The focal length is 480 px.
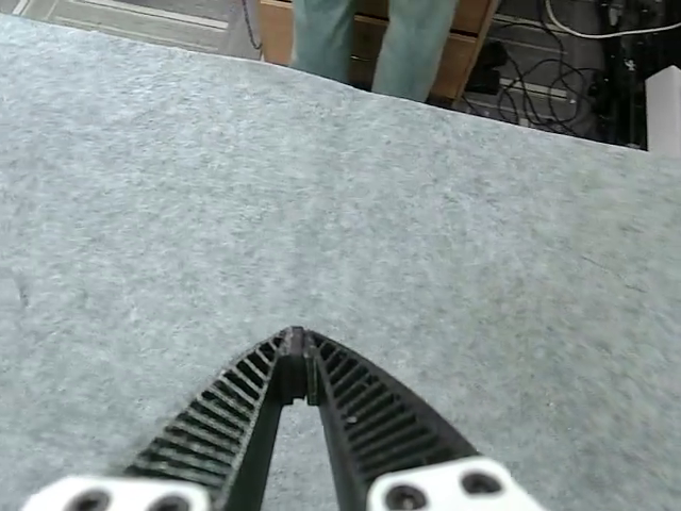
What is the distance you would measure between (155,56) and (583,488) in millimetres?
421

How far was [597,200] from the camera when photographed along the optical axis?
0.35 metres

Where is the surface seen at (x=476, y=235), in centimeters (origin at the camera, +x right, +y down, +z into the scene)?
(10.3, -1.1, 33.9)

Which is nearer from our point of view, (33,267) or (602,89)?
(33,267)

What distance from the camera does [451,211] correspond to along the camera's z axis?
0.34 m

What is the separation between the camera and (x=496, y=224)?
34.2 cm

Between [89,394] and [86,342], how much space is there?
3.2 cm

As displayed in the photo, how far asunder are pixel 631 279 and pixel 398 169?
6.91 inches

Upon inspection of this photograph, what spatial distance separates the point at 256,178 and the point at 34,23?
0.23 m

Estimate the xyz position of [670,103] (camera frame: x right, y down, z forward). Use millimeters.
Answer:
(746, -322, 1056)

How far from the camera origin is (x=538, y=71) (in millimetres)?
1321

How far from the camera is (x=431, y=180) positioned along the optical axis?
35.3 cm

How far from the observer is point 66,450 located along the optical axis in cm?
28.4

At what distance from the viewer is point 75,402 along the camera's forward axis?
293 mm

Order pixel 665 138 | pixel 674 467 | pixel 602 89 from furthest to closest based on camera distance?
pixel 602 89
pixel 665 138
pixel 674 467

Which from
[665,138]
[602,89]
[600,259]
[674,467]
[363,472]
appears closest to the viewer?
[363,472]

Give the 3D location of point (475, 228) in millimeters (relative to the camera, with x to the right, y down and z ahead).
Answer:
(102, -16, 341)

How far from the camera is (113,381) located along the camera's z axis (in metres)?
0.30

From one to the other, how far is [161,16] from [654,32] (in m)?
1.25

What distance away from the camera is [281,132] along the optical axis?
363mm

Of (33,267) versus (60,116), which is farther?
(60,116)

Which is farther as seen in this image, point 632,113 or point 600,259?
point 632,113

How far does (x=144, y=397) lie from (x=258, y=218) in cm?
13.5
